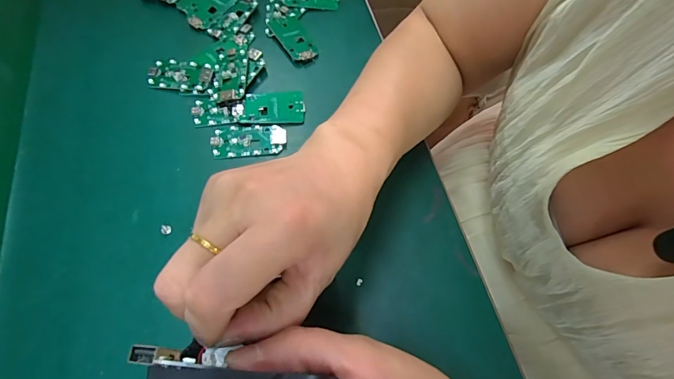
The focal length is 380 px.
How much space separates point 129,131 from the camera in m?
0.339

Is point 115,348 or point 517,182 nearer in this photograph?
point 517,182

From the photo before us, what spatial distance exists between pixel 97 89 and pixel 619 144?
0.407 metres

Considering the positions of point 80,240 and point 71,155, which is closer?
point 80,240

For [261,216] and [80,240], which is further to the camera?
[80,240]

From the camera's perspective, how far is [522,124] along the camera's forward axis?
22.5 centimetres

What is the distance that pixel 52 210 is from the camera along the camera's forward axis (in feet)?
1.001

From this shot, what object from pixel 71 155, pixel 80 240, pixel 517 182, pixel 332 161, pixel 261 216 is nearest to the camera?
pixel 261 216

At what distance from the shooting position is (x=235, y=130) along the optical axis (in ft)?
1.114

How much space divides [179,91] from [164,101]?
1.6 cm

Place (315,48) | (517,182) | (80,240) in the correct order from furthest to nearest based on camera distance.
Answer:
(315,48) > (80,240) > (517,182)

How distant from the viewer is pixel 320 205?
0.159 meters

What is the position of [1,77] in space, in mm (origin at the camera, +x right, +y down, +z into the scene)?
(-1045, -348, 1190)

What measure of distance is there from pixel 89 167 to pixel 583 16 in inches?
14.19

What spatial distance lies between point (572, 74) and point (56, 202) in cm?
36.9

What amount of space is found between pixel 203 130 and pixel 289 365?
25.1 cm

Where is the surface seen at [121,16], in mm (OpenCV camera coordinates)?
(-231, -186, 410)

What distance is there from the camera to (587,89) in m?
0.183

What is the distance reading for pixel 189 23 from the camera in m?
0.397

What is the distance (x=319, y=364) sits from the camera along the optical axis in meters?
0.146

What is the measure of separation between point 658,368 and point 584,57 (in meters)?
0.149

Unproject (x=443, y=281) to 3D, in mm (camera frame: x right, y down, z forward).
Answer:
(79, 69, 284)

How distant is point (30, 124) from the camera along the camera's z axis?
1.105ft
